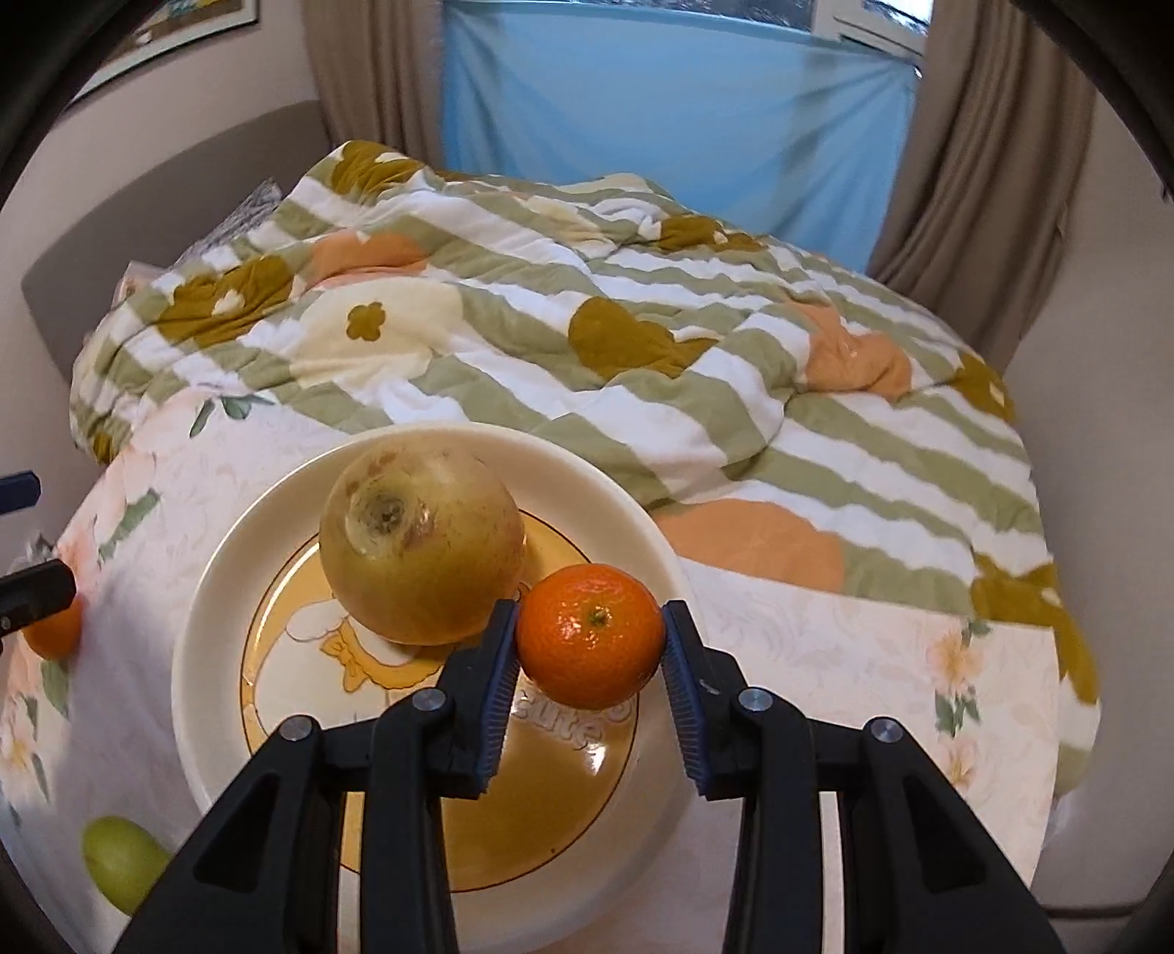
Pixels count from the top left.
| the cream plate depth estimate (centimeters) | 13.2 |
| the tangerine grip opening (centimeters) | 3.4 |
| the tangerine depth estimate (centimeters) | 9.4 |
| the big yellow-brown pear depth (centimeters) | 12.0 |
